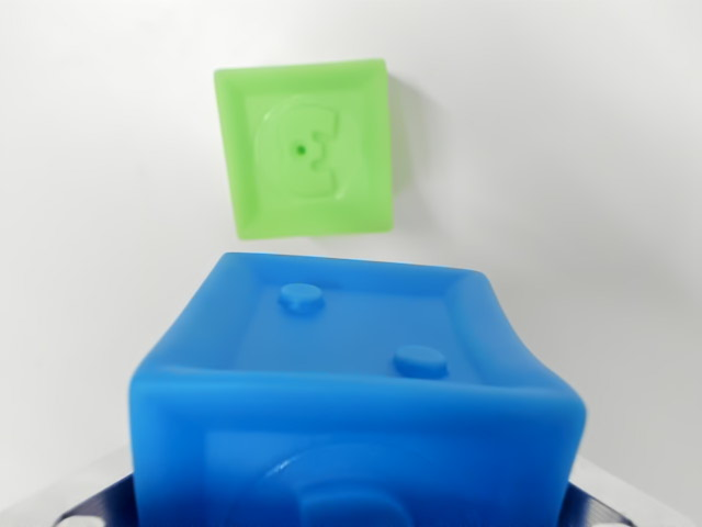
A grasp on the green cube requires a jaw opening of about 5.6 cm.
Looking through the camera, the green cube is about 18.6 cm away.
